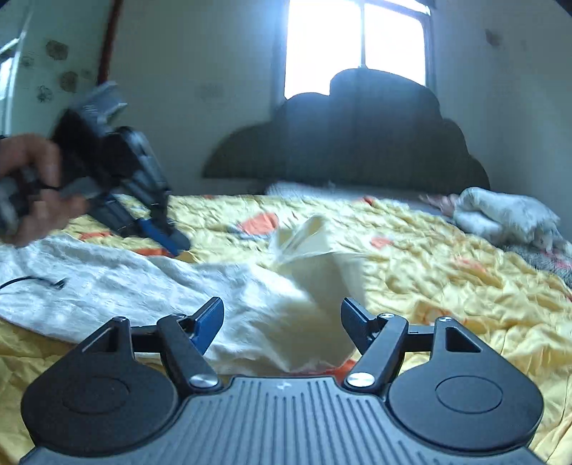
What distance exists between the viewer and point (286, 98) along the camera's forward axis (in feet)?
4.53

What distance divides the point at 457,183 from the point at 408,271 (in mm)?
1689

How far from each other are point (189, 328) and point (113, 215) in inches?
7.98

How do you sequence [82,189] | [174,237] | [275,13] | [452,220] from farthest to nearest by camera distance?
1. [275,13]
2. [452,220]
3. [174,237]
4. [82,189]

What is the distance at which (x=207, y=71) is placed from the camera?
1.31 m

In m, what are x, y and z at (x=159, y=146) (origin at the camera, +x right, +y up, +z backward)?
(-0.753, 0.573, -1.416)

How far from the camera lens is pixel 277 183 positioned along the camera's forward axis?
4.442 ft

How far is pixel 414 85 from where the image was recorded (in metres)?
1.38

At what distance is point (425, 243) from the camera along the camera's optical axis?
0.49 m

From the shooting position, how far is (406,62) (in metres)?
1.40

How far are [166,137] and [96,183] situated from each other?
4.783 feet

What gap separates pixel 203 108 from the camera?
54.35 inches

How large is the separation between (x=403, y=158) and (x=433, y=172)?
0.26m

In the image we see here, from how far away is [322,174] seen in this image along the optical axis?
1.51 m

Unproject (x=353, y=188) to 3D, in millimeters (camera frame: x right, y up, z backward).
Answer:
(383, 296, -1443)

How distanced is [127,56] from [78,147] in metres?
1.74

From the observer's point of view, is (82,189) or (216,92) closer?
(82,189)

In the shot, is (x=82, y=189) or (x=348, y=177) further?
(x=348, y=177)

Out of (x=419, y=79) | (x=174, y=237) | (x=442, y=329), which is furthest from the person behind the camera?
(x=419, y=79)

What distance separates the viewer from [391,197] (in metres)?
1.32

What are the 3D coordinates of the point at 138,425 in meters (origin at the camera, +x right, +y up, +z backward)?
(-0.029, -0.036, -0.038)

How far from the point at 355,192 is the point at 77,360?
1.36 m

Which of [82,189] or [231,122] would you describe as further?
[231,122]
